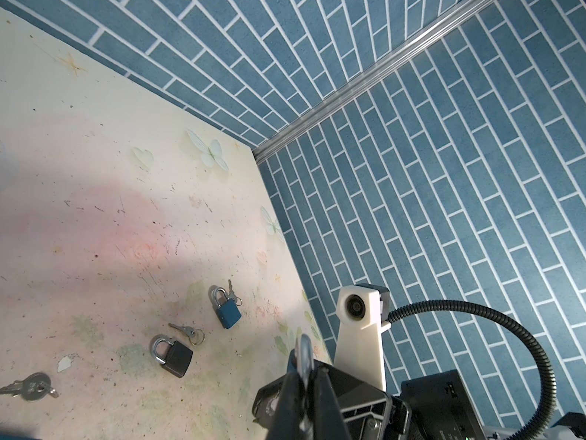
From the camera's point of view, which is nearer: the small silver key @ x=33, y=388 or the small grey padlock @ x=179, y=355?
The small silver key.

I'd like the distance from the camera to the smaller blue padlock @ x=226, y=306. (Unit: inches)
16.4 inches.

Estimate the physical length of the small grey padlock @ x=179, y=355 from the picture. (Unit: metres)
0.052 metres.

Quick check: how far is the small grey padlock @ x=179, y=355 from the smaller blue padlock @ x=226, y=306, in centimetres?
11.1 centimetres.

